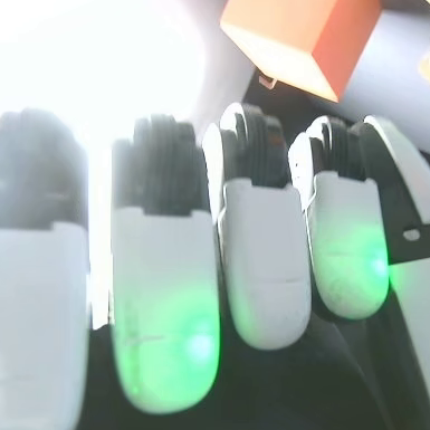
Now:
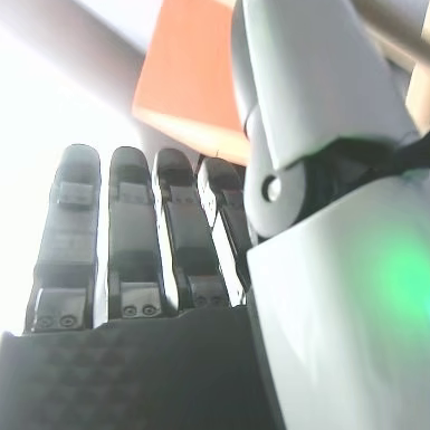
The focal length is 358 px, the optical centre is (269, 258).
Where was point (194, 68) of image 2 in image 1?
[276, 0]
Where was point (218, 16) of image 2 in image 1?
out of view
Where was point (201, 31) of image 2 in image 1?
out of view
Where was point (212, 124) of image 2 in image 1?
[285, 46]
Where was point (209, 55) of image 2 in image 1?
out of view
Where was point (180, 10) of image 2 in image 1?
out of view
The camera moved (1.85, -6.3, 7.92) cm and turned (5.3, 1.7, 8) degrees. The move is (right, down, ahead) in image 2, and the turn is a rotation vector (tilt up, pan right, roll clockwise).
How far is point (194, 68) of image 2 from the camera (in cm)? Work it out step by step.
In image 1: (276, 0)
Lens distortion: too large to triangulate
Depth by eye ~ 24.0 cm
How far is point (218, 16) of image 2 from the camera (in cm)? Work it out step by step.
In image 1: out of view, so can't triangulate
Depth by eye ~ 23.8 cm
